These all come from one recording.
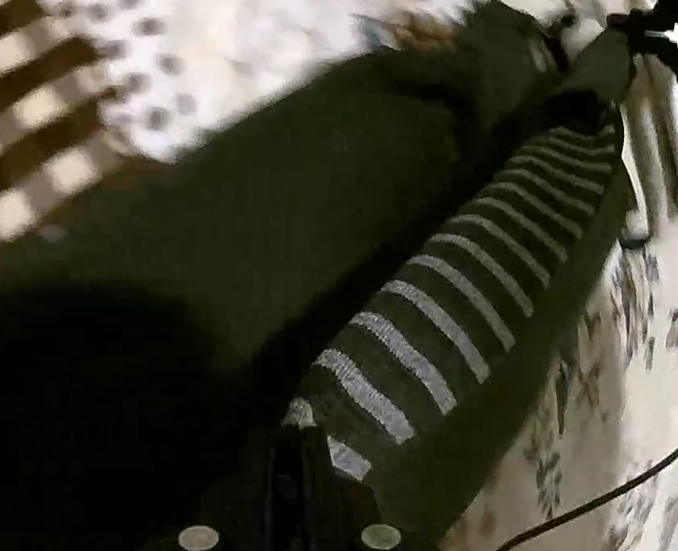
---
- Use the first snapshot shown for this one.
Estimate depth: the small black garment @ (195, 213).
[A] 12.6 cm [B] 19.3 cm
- [B] 19.3 cm
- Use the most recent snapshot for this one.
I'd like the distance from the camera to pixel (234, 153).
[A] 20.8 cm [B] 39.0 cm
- [A] 20.8 cm
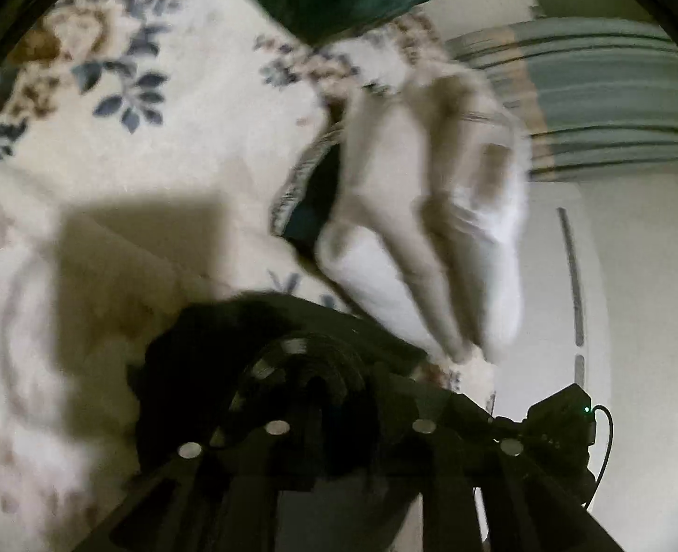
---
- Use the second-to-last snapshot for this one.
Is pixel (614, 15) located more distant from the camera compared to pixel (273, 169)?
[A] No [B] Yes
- [B] Yes
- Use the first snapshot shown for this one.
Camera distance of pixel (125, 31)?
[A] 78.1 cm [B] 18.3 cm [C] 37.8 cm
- [B] 18.3 cm
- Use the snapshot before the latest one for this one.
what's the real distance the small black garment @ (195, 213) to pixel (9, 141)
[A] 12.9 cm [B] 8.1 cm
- [B] 8.1 cm
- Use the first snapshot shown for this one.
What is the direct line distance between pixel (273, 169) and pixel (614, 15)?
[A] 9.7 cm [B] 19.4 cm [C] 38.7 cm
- [C] 38.7 cm
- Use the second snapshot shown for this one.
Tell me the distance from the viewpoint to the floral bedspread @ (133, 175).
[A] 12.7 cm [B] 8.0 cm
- [A] 12.7 cm
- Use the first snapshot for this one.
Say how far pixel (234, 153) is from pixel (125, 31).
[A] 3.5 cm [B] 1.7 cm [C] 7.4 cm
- [C] 7.4 cm
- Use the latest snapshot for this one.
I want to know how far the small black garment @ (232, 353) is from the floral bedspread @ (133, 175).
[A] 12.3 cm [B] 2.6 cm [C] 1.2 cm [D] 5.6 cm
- [A] 12.3 cm
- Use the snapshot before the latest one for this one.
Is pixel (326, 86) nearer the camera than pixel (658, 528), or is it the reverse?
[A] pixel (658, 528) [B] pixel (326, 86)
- [B] pixel (326, 86)
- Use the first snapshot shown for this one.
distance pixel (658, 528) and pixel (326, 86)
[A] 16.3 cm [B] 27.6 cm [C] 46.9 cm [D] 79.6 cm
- [D] 79.6 cm
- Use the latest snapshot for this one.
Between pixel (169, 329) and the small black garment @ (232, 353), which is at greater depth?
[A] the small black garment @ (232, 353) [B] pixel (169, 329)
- [A] the small black garment @ (232, 353)
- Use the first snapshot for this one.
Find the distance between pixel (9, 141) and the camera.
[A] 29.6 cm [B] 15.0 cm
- [B] 15.0 cm
